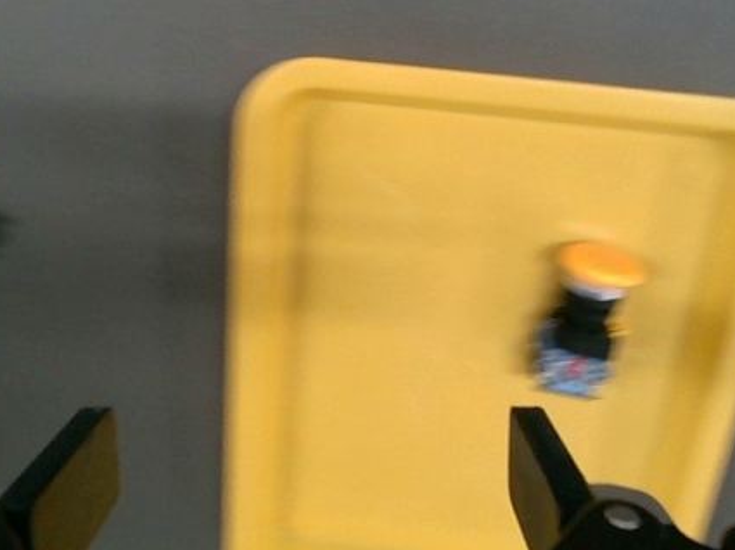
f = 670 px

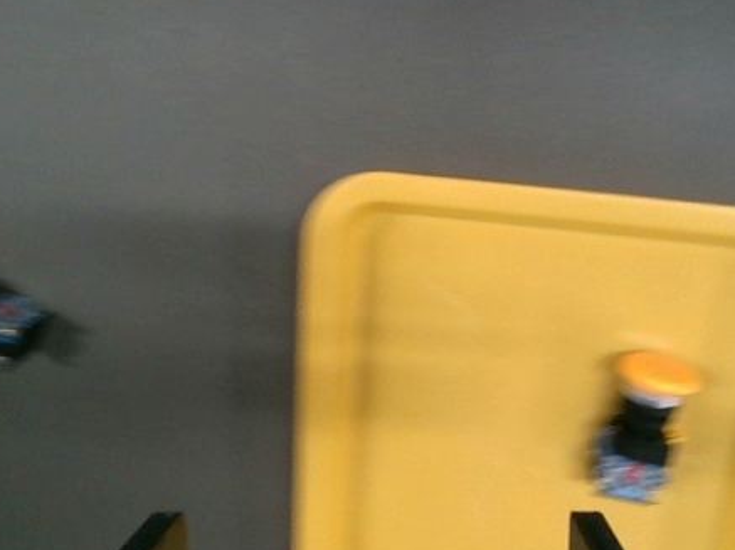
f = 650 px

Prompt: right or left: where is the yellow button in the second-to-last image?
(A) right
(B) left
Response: (A)

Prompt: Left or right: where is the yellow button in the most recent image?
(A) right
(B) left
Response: (A)

